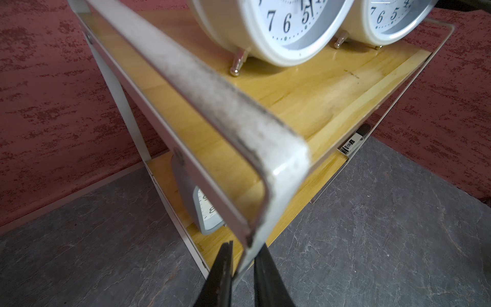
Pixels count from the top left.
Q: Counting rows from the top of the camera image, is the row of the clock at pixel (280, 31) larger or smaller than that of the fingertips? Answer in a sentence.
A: The row number is smaller for the clock at pixel (280, 31).
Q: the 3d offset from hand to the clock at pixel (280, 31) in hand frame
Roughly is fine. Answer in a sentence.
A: Move 1 inch to the right, 4 inches up and 2 inches forward.
